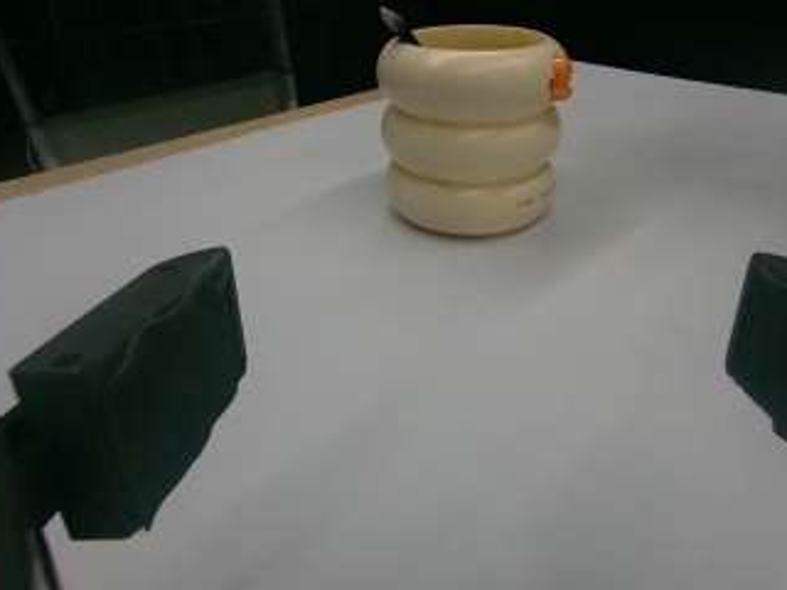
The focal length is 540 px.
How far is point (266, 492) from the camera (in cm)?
17.2
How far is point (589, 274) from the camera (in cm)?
28.1
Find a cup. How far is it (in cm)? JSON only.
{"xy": [475, 84], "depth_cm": 25.7}
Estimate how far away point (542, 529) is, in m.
0.16
